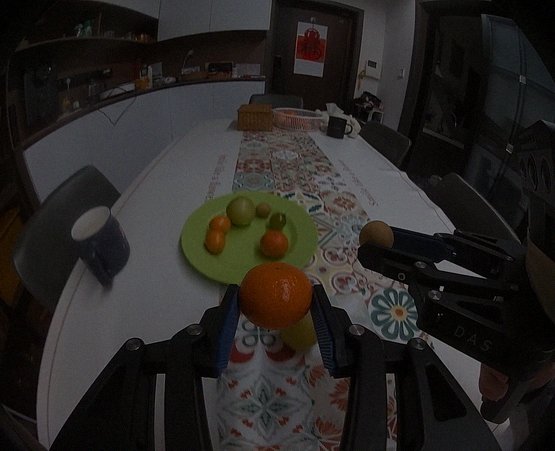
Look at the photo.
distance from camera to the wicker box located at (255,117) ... 81.9 cm.
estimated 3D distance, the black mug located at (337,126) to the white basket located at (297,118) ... 18.6 cm.
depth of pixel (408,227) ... 41.4 cm.
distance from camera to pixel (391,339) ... 22.7 cm.
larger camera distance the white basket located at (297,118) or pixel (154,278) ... The white basket located at (297,118).
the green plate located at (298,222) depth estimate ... 36.9 cm.
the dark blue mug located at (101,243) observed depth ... 22.7 cm.
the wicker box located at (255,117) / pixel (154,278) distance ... 79.7 cm.
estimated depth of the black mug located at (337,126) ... 84.6 cm.
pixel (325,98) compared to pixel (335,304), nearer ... Pixel (335,304).
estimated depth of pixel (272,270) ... 10.4 cm.
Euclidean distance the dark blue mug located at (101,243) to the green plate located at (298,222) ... 32.2 cm.
